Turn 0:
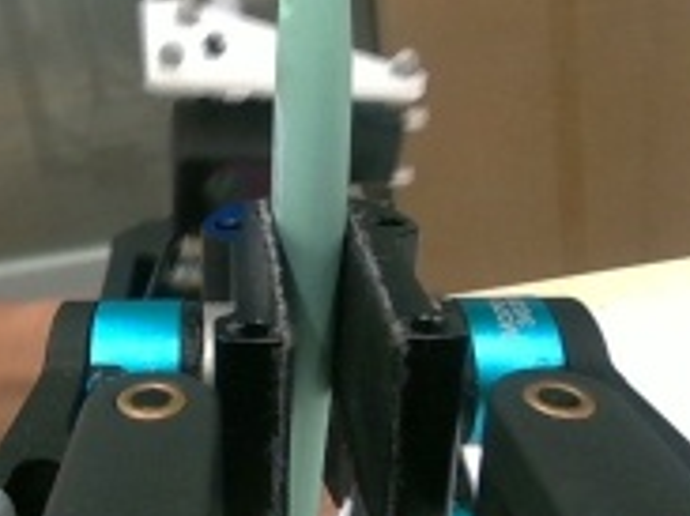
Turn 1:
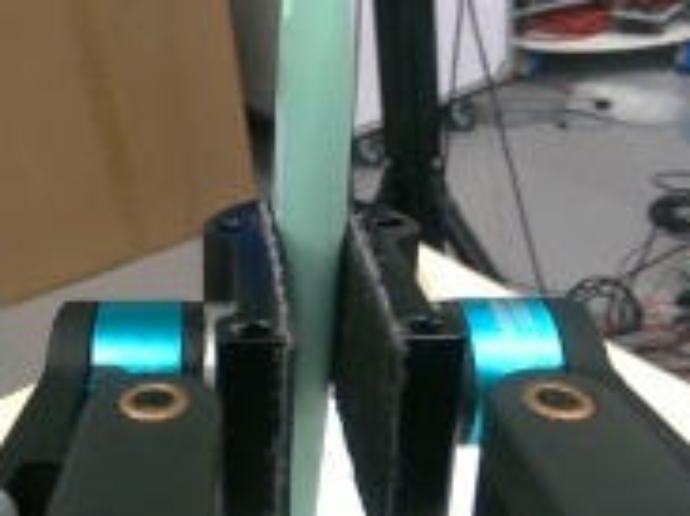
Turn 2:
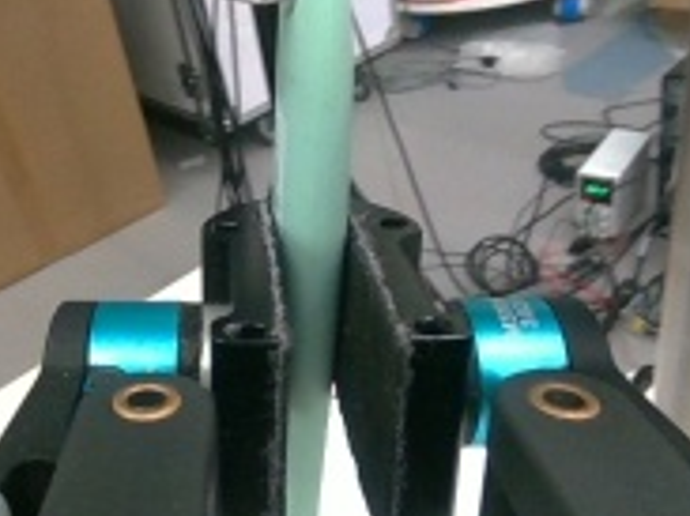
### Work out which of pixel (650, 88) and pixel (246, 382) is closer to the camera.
Pixel (246, 382).

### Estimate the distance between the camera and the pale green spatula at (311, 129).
0.09 metres.

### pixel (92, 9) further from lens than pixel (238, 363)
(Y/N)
Y.

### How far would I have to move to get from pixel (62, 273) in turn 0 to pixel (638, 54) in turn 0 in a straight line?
1.79 metres.

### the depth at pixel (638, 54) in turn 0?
1.93 metres.

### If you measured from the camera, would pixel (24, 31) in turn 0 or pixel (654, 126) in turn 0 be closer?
Pixel (654, 126) in turn 0.

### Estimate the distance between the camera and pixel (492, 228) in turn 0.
2.05 metres.

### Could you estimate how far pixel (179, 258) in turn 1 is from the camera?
2.13 metres.

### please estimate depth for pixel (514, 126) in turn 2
2.40 metres.

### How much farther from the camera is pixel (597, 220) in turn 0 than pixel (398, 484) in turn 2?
1.99 metres.

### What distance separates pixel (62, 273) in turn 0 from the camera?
2.61 metres.

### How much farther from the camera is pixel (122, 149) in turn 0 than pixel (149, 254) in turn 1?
0.38 metres.

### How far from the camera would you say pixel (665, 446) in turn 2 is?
0.07 metres.

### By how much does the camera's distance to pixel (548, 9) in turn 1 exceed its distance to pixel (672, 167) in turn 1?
0.64 metres.

